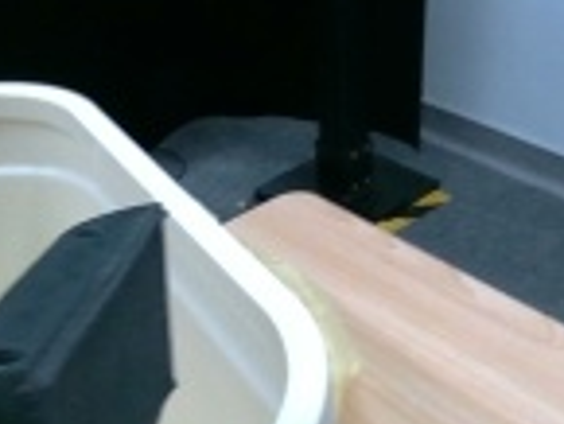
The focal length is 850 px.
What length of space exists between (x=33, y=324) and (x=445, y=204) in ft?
5.797

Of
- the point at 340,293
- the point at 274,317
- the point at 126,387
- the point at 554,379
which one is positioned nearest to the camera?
the point at 126,387

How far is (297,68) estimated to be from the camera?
1.809m

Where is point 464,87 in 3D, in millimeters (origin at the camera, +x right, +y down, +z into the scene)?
(429, -290, 1941)

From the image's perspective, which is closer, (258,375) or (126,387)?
(126,387)

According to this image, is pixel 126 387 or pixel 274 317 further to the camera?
pixel 274 317

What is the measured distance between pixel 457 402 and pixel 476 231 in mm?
1221

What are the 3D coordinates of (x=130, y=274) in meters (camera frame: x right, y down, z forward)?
(-0.015, 0.006, 0.088)

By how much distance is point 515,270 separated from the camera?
1.588 m

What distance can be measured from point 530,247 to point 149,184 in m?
1.552

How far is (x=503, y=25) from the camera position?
1.775 meters

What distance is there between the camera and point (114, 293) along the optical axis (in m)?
0.084

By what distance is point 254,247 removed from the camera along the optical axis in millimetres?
695

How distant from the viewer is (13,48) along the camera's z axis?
4.777ft

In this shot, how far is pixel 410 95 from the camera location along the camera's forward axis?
1.719 m

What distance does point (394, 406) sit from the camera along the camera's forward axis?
1.733 feet

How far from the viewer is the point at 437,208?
1.795 metres

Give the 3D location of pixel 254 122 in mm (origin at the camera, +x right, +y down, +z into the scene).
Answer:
(-57, -207, 1970)

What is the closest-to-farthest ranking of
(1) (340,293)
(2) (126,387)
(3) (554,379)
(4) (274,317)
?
(2) (126,387) → (4) (274,317) → (3) (554,379) → (1) (340,293)

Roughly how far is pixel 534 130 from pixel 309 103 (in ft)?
1.651

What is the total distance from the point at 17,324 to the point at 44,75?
4.986ft

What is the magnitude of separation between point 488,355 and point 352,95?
1237 millimetres
